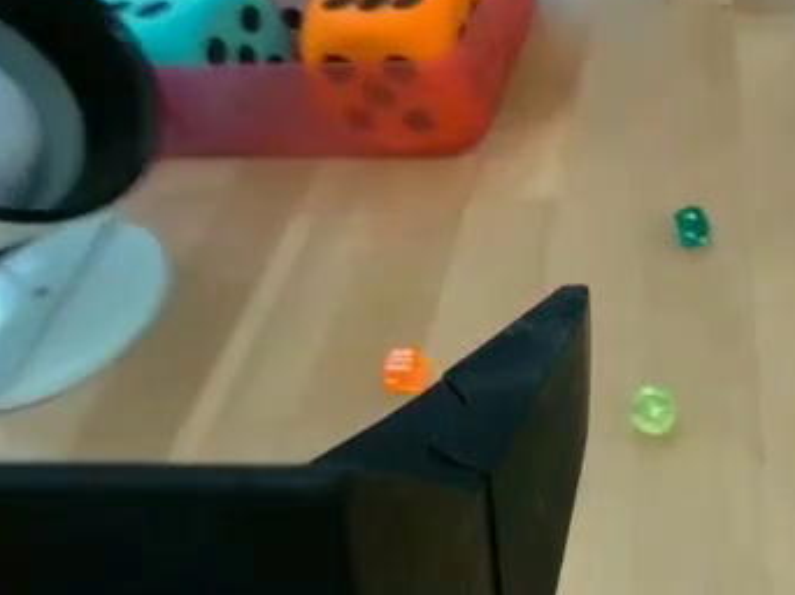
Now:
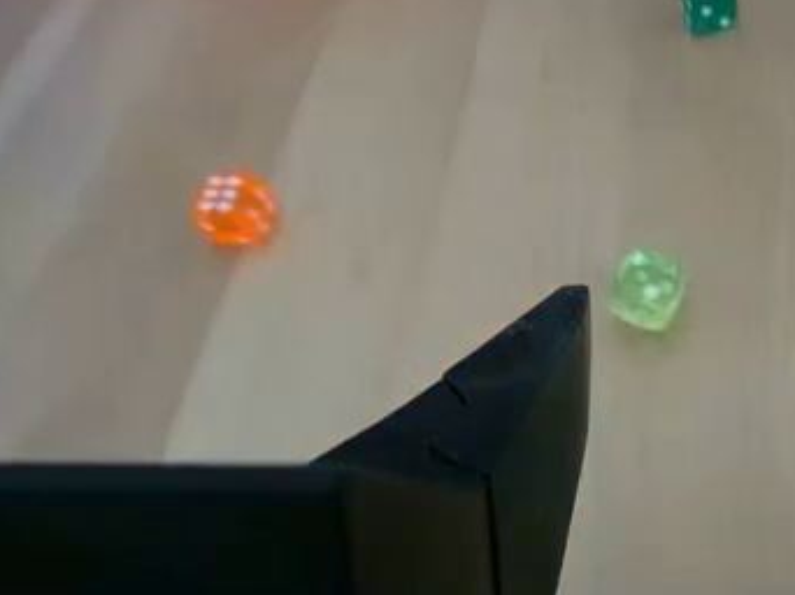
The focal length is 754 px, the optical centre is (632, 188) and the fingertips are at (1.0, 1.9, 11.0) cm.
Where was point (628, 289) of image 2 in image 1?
[642, 408]
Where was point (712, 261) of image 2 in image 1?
[697, 391]
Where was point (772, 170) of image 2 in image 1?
[733, 335]
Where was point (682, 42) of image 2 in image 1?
[675, 254]
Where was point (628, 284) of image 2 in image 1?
[642, 406]
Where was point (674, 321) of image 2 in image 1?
[671, 429]
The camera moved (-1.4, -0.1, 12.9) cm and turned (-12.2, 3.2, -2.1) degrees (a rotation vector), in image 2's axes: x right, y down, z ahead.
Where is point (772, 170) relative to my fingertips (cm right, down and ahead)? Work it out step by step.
In image 1: (733, 335)
Lens distortion: small
With the camera's turn undone = (733, 335) rotated by (12.2, -3.2, 2.1) degrees = (686, 175)
Parallax in x = 686 − 772 = -86 px
Pixels from centre = 686 − 632 = 54 px
Depth = (focal length × move right − pixels from centre × move ahead) ÷ parallax = (754 × (-1.4) − 54 × 12.9) ÷ (-86) = (-1055.6 − 696.6) ÷ (-86) = -1752.2 ÷ (-86) = 20.4 cm
Right of the camera = (x − centre x) × depth ÷ focal length = (772 − 632) × 20.4 ÷ 754 = 3.8 cm
Down from the camera = (y − centre y) × depth ÷ focal length = (170 − 188) × 20.4 ÷ 754 = -0.5 cm
From the fingertips = (right, down, depth) − fingertips = (3.8, -0.5, 20.4) − (1.0, 1.9, 11.0) = (2.8, -2.4, 9.4) cm
Between the fingers? no
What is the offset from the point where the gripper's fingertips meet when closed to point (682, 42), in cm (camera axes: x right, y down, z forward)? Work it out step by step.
In image 1: (675, 254)
Lens distortion: small
With the camera's turn undone = (675, 254) rotated by (12.2, -3.2, 2.1) degrees = (633, 94)
Parallax in y = 94 − 42 = 52 px
Pixels from centre = 94 − 188 = -94 px
Depth = (focal length × move down − pixels from centre × move ahead) ÷ parallax = (754 × (-0.1) − (-94) × 12.9) ÷ 52 = (-75.4 − (-1212.6)) ÷ 52 = 1137.2 ÷ 52 = 21.9 cm
Right of the camera = (x − centre x) × depth ÷ focal length = (682 − 632) × 21.9 ÷ 754 = 1.5 cm
Down from the camera = (y − centre y) × depth ÷ focal length = (42 − 188) × 21.9 ÷ 754 = -4.2 cm
From the fingertips = (right, down, depth) − fingertips = (1.5, -4.2, 21.9) − (1.0, 1.9, 11.0) = (0.5, -6.1, 10.9) cm
Between the fingers? no
